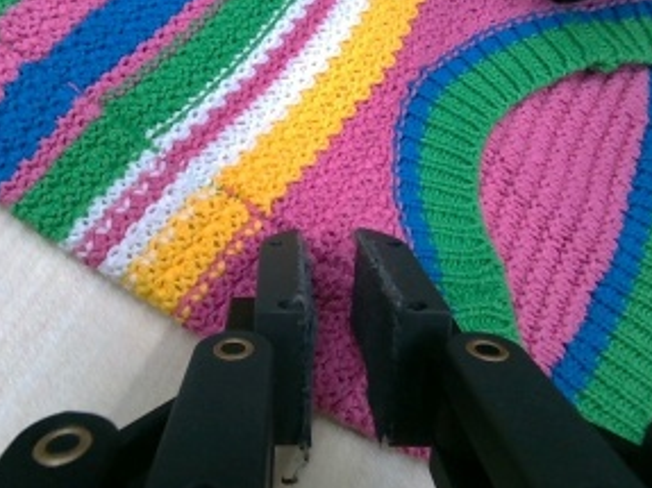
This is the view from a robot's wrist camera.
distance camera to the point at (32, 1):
4.0 inches.
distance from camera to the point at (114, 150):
3.7 inches.
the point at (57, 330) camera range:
4.1 inches.
